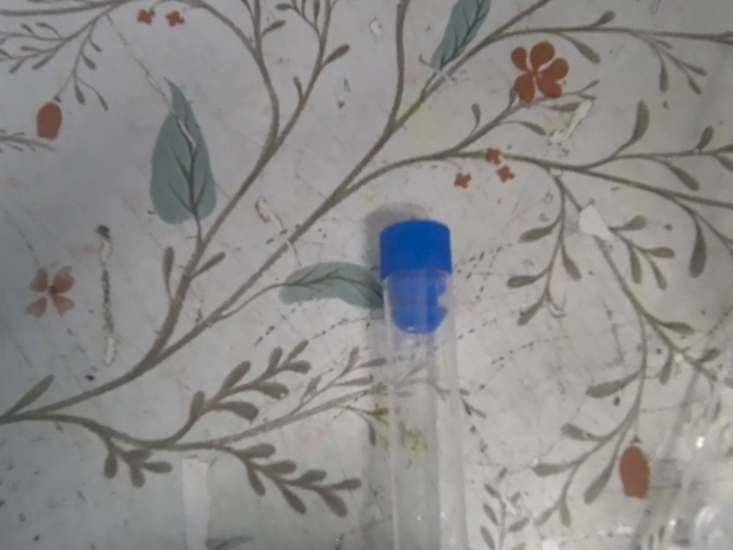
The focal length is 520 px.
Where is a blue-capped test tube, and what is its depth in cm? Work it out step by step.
Position in the image: (428, 425)
Endpoints: (393, 519), (464, 516)
Span in pixels = sqrt((464 - 393)**2 + (519 - 516)**2) = 71 px
Physical span ~ 1.5 cm
Depth = focal length * physical span / span in pixels = 520 * 1.5 / 71 = 11.0 cm
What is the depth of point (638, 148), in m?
0.13
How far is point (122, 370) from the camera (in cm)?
11.1
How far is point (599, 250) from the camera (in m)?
0.12
